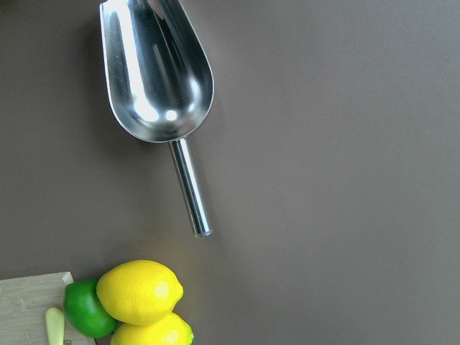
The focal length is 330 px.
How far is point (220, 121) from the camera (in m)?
0.345
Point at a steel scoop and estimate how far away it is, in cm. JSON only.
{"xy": [158, 71], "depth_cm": 31.7}
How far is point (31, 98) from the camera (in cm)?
34.7
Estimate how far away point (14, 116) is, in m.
0.353
